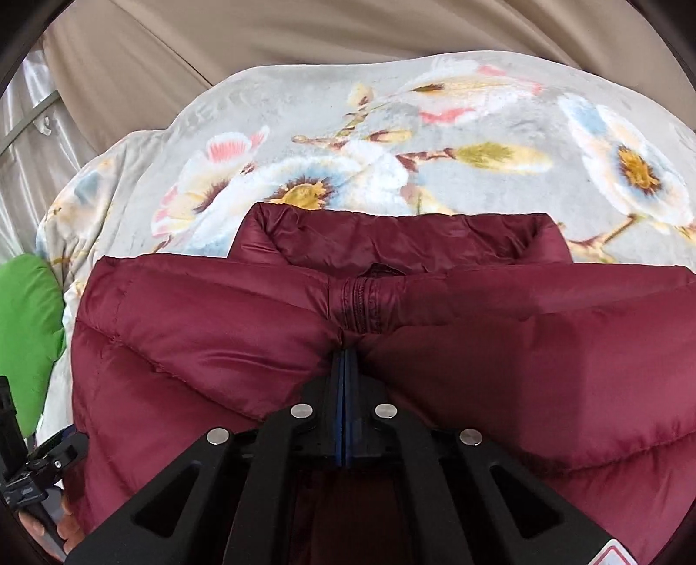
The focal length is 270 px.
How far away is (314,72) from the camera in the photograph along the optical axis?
11.80 inches

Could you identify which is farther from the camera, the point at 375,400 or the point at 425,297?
the point at 425,297

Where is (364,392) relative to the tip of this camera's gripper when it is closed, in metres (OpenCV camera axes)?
(0.004, -0.002, -0.041)

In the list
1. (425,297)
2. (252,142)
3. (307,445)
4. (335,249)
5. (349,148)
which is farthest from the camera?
(252,142)

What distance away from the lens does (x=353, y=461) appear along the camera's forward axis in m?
0.064

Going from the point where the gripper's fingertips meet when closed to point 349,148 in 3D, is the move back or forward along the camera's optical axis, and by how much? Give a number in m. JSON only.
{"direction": "forward", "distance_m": 0.085}

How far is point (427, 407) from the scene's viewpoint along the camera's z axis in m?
0.094

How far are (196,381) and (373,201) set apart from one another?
165 mm

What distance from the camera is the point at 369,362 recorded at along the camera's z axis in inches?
4.53

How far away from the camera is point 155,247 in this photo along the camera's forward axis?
0.891 ft

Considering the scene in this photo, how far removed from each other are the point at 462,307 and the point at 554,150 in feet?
0.544

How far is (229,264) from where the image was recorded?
14.1 cm

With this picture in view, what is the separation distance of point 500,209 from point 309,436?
17.0cm

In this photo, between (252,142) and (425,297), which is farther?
(252,142)

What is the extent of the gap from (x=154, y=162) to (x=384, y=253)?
1.709 feet

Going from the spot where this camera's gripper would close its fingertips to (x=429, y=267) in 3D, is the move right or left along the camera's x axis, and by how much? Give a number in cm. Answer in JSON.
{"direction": "right", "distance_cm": 4.0}

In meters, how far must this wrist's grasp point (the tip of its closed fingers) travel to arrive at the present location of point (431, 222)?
0.088

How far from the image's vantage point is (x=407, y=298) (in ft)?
0.396

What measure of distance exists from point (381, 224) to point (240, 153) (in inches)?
10.03

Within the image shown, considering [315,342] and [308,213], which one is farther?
[308,213]

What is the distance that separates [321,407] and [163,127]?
2.278ft

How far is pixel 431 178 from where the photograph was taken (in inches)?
7.06

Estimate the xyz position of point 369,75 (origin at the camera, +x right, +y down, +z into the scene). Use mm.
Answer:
(27, -301, 285)

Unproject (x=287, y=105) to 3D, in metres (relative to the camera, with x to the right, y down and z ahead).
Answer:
(-0.086, -0.259, 0.302)

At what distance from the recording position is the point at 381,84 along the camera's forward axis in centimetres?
27.1

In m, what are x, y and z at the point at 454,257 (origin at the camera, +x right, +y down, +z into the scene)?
(0.055, -0.018, 0.131)

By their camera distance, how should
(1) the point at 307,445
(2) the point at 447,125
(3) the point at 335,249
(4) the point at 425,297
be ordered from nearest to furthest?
(1) the point at 307,445 < (4) the point at 425,297 < (3) the point at 335,249 < (2) the point at 447,125
